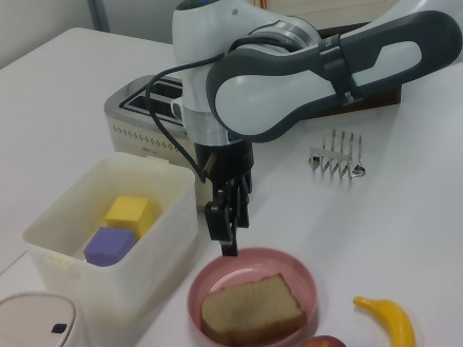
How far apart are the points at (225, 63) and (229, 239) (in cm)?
28.0
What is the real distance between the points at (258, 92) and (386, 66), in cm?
12.4
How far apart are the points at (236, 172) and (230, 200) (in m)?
0.045
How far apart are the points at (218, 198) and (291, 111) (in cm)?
22.8
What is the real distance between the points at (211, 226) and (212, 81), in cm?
23.9
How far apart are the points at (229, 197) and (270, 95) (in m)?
0.240
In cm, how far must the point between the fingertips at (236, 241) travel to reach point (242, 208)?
4.6
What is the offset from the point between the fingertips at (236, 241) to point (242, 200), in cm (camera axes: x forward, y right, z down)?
0.4, 0.7, -5.5
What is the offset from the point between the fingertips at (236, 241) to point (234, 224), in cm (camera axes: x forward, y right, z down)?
-5.5, -0.1, -3.4
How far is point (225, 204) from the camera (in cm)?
83.7
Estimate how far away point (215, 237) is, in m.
0.830
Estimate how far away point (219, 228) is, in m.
0.813
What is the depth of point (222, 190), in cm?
81.8
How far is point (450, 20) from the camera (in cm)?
58.0
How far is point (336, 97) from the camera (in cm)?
61.9
